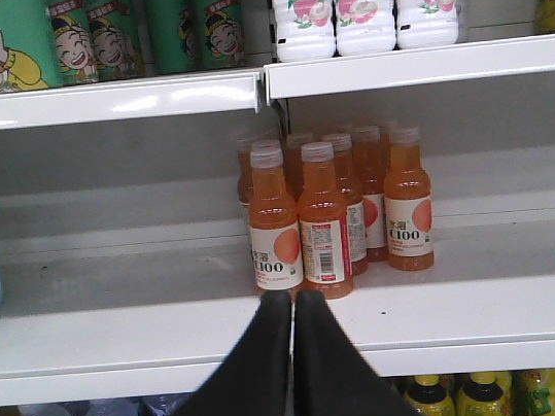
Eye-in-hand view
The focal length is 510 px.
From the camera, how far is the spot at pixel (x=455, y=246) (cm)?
Somewhere near 76.8 cm.
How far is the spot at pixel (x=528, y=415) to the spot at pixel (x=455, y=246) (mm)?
I get 254 mm.
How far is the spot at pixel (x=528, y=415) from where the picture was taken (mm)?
Close to 718 mm.
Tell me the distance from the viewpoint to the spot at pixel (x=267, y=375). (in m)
Approximately 0.080 m.
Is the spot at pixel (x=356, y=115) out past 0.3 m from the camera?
yes
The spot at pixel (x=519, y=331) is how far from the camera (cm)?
I'd estimate 53.9 cm.
